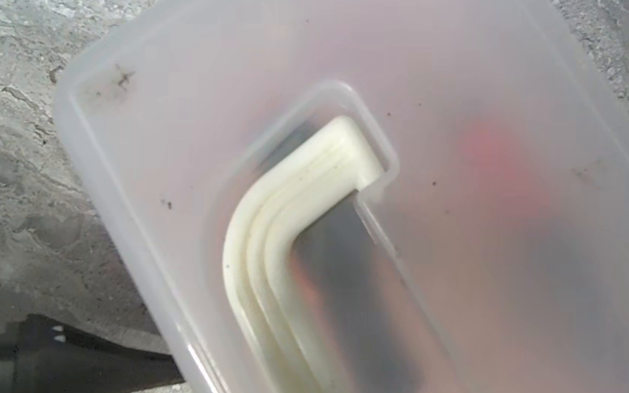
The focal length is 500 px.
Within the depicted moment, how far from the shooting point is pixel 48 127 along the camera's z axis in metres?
0.29

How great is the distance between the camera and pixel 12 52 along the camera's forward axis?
29.7 cm

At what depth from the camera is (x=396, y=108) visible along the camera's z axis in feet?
0.49

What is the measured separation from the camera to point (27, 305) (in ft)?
0.91

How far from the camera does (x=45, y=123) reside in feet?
0.95

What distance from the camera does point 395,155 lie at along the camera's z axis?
0.487 feet

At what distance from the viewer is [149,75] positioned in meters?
0.15

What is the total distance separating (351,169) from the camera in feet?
0.47

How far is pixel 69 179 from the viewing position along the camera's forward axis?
0.931 ft
